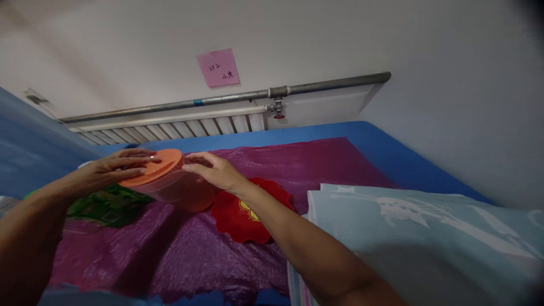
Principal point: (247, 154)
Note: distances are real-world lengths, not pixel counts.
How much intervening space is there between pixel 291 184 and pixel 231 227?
209 millimetres

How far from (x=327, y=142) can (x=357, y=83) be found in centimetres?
29.6

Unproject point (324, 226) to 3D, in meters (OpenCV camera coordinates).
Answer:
(0.145, 0.182, 0.254)

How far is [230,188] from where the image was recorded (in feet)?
0.73

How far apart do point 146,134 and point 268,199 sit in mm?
976

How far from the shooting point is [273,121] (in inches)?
29.02

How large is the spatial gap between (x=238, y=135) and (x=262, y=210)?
0.58 meters

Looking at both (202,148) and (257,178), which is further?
(202,148)

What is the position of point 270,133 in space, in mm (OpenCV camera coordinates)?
(116, -145, 686)

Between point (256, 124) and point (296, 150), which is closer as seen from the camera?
point (296, 150)

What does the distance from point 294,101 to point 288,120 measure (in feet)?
0.41

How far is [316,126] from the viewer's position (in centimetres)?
67.8

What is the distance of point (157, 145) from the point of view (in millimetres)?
813

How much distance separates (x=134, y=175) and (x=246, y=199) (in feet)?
0.69

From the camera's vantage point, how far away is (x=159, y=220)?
0.37 meters

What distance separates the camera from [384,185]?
330 millimetres

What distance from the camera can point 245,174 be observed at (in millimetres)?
450

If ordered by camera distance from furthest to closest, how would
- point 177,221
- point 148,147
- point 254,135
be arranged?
point 148,147
point 254,135
point 177,221

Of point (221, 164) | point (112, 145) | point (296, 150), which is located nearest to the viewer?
point (221, 164)

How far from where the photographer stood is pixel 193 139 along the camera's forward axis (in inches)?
31.42

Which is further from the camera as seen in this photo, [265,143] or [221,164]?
[265,143]

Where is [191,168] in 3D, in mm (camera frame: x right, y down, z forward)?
(-97, 32, 234)

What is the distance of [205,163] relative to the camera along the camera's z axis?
1.003 ft
